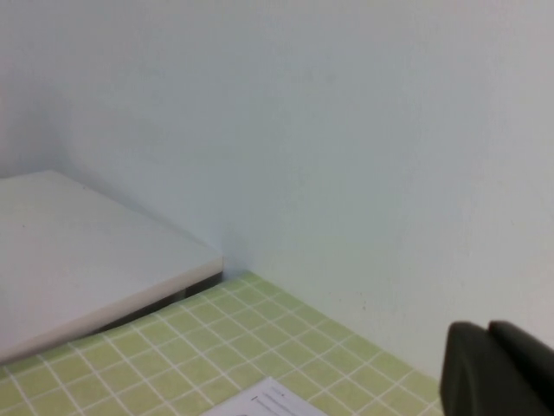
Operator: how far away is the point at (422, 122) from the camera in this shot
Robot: I'd estimate 22.9in.
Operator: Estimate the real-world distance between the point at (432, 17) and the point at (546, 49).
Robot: Looks like 4.6in.
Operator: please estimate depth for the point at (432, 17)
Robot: It's roughly 21.4in from the lens.
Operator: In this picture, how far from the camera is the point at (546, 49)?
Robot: Maybe 19.0in.
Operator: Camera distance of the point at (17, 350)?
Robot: It's 26.4in away.
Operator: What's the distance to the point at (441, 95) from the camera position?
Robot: It's 22.0in away.
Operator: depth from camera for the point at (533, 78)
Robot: Around 19.5in.
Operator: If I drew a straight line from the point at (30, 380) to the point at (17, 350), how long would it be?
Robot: Just about 3.2in.
